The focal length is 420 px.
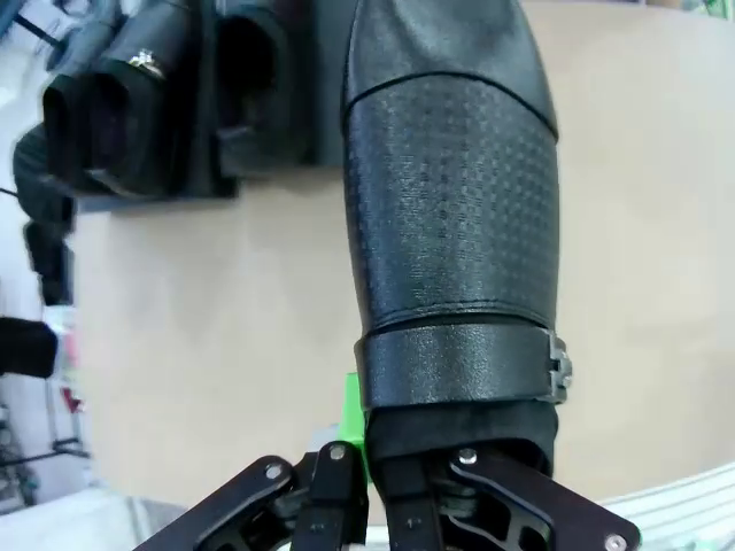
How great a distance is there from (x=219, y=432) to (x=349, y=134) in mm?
412

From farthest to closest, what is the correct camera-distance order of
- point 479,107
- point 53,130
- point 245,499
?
point 53,130 > point 479,107 > point 245,499

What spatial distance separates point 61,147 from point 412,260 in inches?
16.51

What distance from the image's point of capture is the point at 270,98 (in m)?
0.30

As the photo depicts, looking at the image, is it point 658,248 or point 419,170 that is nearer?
point 419,170

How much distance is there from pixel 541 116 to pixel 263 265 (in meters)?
0.37

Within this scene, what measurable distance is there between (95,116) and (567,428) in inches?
21.80

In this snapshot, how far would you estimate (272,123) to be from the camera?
305 millimetres

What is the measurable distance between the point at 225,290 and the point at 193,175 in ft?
0.44

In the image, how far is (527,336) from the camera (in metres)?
0.11

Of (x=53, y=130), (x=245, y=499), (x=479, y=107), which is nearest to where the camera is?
(x=245, y=499)

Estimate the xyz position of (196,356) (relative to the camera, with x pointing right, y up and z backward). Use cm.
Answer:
(-20.0, -8.6, -45.1)

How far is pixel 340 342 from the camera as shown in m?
0.42

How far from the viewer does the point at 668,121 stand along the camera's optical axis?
37.4 cm

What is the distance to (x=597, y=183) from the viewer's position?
38.7cm

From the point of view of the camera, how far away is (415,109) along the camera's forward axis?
11.5cm

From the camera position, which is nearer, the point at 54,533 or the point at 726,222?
the point at 726,222

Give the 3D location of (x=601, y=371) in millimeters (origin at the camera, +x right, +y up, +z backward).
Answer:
(232, -89, -370)

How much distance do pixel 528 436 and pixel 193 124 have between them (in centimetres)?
42.0

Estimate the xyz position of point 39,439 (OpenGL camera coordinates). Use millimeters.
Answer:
(-1723, -819, -1580)

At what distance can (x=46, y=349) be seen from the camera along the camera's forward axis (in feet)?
4.02

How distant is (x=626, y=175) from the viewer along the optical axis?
1.250 feet
